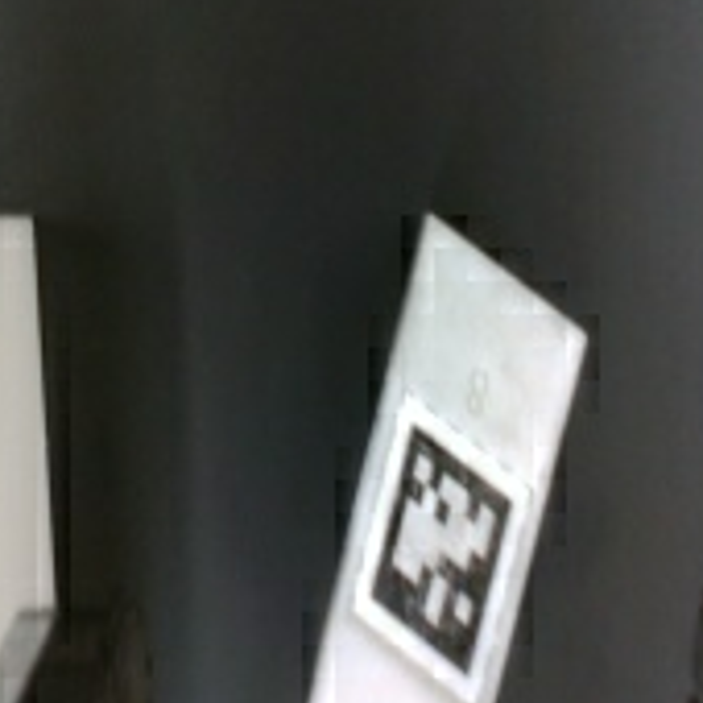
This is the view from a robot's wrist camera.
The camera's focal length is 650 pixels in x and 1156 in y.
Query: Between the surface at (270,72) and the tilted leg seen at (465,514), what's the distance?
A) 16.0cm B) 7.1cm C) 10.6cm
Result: B
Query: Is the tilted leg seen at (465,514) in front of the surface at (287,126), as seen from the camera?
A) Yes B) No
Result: A
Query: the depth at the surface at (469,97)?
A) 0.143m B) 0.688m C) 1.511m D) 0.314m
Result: A
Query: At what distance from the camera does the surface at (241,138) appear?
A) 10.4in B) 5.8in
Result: B
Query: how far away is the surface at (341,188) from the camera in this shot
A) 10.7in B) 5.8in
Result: B
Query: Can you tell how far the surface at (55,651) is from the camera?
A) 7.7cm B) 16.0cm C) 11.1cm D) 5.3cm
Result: A
